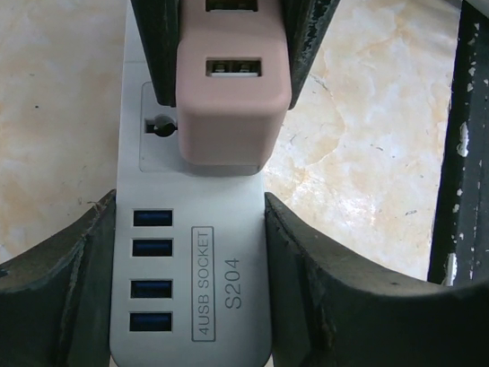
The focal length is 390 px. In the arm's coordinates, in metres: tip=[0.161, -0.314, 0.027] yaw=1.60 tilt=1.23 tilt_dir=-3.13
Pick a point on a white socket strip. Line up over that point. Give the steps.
White socket strip: at (208, 319)
Spot straight below the gripper: (192, 201)
Error right in the picture ≈ 0.004 m
Error up in the picture ≈ -0.041 m
Picture right, in the arm's axes = (cos(yaw), sin(yaw)) = (cos(1.60), sin(1.60)) = (-0.029, 1.000)
Picture up, in the arm's axes = (-sin(yaw), cos(yaw)) = (-1.000, -0.029)
Move = error right × picture right + error up × picture up = 0.004 × (-0.029, 1.000) + (-0.041) × (-1.000, -0.029) = (0.041, 0.005) m
Target = tip + move = (0.161, -0.314) + (0.041, 0.005) = (0.202, -0.309) m
Length of the move = √(0.041² + 0.005²) = 0.041 m
Lined up before moving (within 0.02 m)? 0.041 ≥ 0.02, so no
